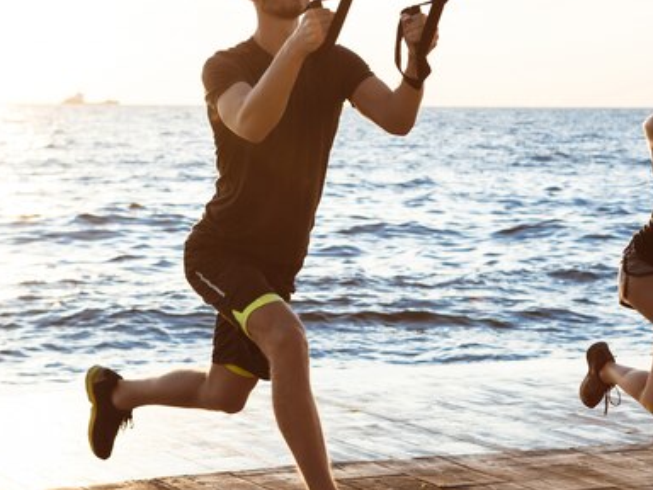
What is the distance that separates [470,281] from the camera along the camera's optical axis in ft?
64.9

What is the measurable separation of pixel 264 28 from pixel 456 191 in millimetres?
35261

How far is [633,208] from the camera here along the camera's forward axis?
3597 cm

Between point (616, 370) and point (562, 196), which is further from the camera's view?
point (562, 196)

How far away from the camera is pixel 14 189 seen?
4095cm

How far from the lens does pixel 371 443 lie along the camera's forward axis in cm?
719

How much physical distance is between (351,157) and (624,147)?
2046 cm

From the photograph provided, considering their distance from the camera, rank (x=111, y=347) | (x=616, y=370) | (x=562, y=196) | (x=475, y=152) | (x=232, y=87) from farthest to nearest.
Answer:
1. (x=475, y=152)
2. (x=562, y=196)
3. (x=111, y=347)
4. (x=616, y=370)
5. (x=232, y=87)

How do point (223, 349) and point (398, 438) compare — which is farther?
point (398, 438)

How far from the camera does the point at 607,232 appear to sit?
94.4ft

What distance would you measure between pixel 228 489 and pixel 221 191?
1.20m

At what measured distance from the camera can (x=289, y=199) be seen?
550cm

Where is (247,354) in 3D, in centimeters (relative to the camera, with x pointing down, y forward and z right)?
(37, 574, -27)

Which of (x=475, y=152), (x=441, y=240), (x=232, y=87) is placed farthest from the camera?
(x=475, y=152)

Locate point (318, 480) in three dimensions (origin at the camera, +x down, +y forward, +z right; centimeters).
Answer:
(74, 530, -2)

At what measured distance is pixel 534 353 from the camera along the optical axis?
46.4 feet

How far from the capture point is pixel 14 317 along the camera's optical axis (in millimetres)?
15816

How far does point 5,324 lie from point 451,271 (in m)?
7.15

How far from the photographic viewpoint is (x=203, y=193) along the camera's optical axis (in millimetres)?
40157

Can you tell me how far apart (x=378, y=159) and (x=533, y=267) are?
3834 cm

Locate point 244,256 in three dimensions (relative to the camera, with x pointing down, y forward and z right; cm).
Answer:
(4, 558, -27)

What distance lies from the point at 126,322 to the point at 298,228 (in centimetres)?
1054

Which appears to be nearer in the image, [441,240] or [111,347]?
[111,347]
